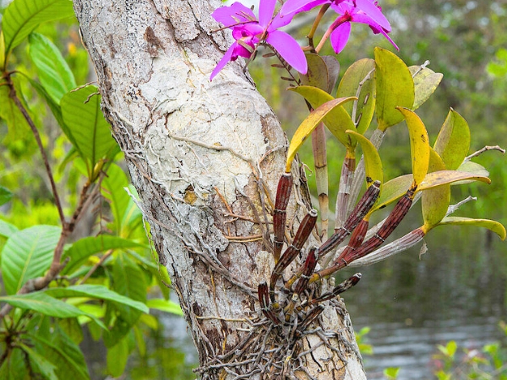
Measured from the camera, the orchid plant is 80 cm away.
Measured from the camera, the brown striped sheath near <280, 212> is 75 cm away.
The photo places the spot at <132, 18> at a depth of 84 cm.
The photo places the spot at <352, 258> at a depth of 77 cm.
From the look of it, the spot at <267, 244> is 78 cm from the camera.
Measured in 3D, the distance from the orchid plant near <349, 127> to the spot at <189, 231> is 18 cm.
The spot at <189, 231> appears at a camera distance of 80 cm.
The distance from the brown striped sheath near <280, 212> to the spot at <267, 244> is 4 cm.
